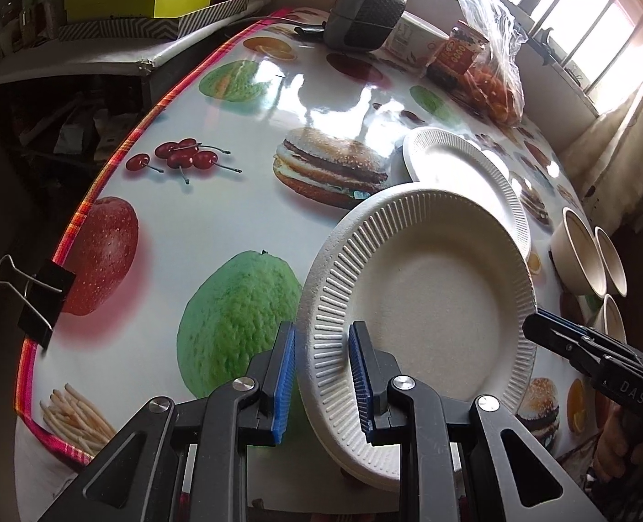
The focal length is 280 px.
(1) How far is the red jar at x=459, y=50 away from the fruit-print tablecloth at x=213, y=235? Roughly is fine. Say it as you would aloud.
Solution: Forty-eight centimetres
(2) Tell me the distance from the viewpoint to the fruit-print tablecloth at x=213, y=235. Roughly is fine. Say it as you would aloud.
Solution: Sixteen centimetres
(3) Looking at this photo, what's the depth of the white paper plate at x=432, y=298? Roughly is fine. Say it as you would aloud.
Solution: Fifteen centimetres
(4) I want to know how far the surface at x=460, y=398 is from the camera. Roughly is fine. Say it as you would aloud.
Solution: Fourteen centimetres
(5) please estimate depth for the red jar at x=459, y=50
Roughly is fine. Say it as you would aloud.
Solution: Thirty-three centimetres
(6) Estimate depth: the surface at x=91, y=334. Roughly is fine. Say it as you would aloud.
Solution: Eleven centimetres
